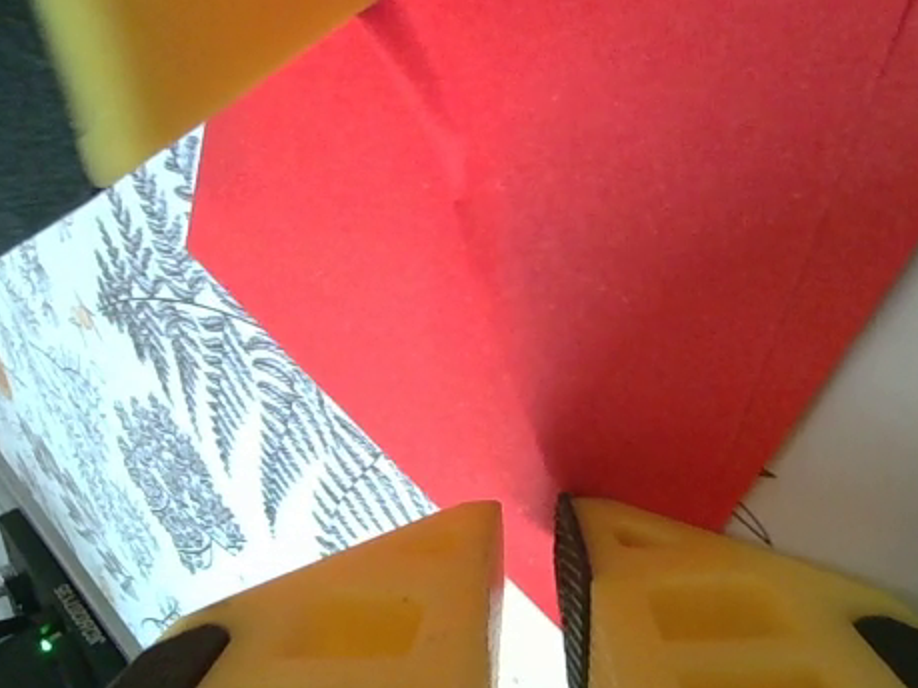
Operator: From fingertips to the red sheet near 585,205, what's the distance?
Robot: about 1.7 in
